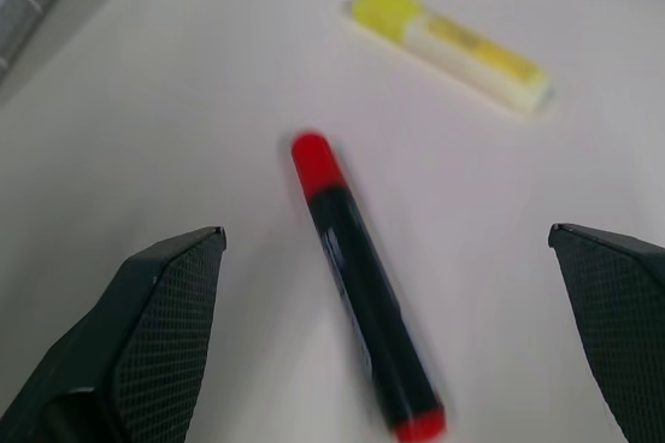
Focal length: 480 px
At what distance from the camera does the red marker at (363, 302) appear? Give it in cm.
Approx. 16.7 cm
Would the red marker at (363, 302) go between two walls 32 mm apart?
Yes
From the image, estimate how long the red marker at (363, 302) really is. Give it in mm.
Approx. 128 mm
